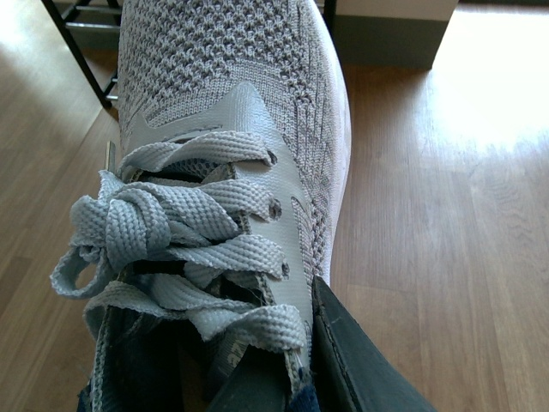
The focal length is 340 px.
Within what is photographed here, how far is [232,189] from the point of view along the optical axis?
7.6 centimetres

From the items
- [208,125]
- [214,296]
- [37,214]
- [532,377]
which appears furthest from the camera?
[37,214]

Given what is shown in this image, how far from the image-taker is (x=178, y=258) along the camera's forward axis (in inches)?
2.84

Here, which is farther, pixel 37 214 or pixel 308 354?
pixel 37 214

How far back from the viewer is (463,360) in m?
0.480

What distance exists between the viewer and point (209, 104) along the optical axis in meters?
0.106

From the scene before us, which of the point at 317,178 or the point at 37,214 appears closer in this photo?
the point at 317,178

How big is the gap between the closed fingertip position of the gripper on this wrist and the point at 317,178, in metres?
0.035

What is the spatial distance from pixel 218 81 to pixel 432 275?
0.536 m

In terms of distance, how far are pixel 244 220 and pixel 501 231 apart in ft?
2.151

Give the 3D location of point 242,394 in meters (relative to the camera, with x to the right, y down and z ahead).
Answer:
(-0.005, 0.031, 0.058)

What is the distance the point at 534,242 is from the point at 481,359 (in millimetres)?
238

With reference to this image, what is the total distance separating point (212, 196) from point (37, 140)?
2.784ft

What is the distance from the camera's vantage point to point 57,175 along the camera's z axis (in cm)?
68.6

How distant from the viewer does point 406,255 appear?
0.567 meters

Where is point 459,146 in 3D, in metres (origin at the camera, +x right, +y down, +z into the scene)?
(0.379, -0.130, 0.696)

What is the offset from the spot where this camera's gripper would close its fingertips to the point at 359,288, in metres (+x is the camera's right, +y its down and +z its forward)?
(0.126, 0.102, 0.437)

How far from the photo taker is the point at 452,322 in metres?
0.509

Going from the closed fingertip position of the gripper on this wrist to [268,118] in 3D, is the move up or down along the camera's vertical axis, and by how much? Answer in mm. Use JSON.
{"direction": "up", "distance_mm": 50}

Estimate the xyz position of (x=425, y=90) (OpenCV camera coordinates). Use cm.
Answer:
(35.2, -27.8, 78.9)

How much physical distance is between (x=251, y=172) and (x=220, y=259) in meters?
0.024

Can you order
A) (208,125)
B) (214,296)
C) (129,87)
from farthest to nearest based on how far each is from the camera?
(129,87)
(208,125)
(214,296)

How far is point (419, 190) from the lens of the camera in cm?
63.9

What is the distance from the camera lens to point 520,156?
2.232 feet

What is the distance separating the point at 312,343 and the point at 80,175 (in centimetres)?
73.4

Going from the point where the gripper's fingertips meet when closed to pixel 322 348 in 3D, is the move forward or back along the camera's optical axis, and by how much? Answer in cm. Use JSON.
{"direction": "back", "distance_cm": 2.8}

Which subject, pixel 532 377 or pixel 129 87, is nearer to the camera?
pixel 129 87
